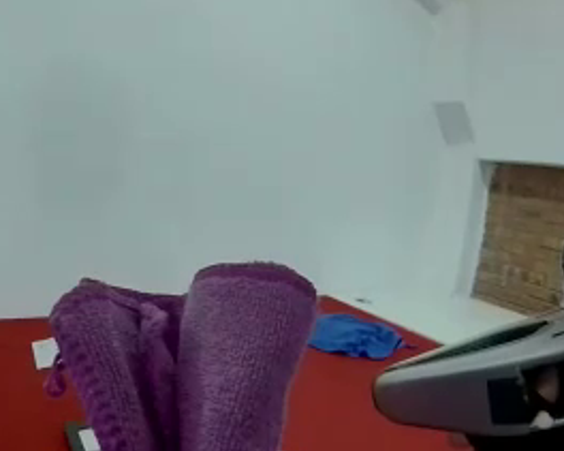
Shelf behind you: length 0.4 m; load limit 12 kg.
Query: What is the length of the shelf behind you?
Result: 0.4 m
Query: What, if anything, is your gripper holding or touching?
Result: Apparently a purple terry cloth
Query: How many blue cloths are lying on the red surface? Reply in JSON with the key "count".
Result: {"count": 1}
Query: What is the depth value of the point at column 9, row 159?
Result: 53.2 cm
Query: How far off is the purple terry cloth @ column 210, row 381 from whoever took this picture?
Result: 6.9 cm
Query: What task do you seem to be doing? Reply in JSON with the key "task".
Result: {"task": "handling cloths, perhaps folding or sorting them"}
